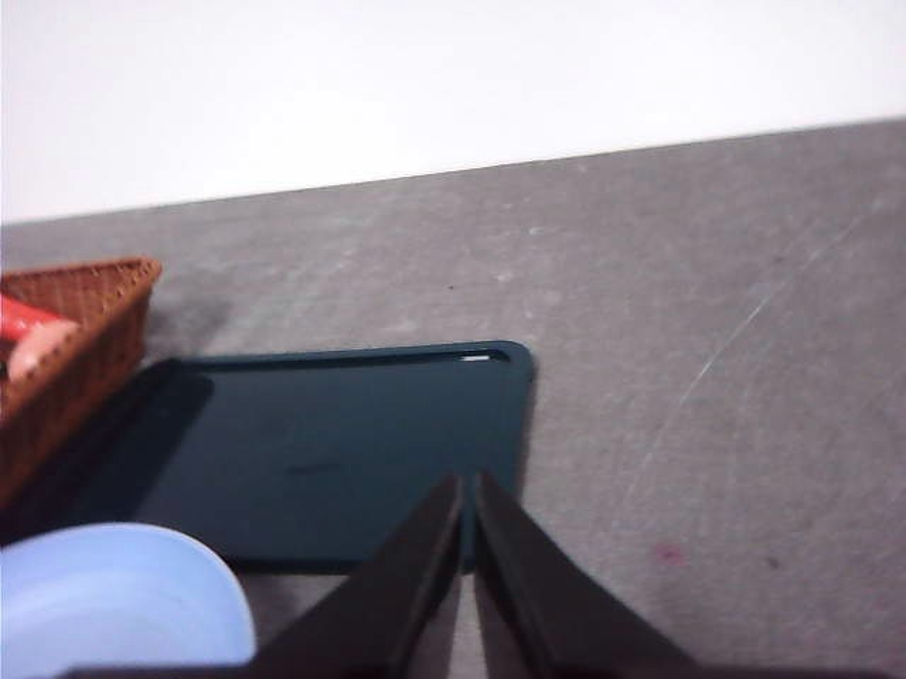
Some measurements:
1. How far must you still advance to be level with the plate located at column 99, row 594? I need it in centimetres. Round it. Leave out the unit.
11
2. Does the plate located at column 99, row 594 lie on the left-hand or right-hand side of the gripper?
left
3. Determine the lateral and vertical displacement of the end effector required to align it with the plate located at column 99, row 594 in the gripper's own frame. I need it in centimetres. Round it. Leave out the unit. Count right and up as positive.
-16, -13
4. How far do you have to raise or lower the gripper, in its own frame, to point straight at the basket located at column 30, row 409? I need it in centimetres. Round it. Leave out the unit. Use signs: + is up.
-9
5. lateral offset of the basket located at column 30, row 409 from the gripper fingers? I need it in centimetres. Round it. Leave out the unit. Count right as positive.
-23
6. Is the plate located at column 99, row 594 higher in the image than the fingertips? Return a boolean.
false
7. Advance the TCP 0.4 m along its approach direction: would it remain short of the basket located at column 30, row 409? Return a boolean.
false
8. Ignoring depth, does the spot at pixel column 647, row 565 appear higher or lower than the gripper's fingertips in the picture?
lower
